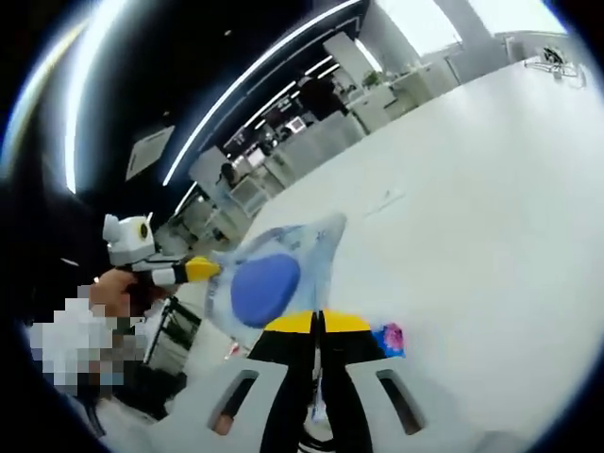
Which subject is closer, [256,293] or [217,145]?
[256,293]

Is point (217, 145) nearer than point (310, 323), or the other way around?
point (310, 323)

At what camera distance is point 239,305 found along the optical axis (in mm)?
190

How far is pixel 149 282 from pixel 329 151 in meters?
1.127

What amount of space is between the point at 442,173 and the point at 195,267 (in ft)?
1.574

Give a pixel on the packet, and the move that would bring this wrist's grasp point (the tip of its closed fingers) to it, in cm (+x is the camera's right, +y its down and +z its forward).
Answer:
(269, 283), offset (-5.4, 0.6, 5.5)

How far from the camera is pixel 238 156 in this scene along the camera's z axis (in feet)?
11.068

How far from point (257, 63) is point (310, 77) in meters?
1.539

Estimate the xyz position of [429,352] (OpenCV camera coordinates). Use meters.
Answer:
(0.130, 0.148, 0.158)

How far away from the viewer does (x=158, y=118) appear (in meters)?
2.067

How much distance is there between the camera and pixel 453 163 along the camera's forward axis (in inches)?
13.67

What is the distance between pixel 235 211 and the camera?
3451 mm

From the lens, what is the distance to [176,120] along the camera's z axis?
2.584 metres

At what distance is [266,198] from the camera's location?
2.940 m

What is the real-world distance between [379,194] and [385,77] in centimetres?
317.4

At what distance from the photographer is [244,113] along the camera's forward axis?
4477 millimetres

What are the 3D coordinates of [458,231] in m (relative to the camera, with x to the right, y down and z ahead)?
(0.217, 0.018, 0.243)

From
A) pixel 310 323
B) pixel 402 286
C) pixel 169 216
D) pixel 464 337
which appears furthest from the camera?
pixel 169 216
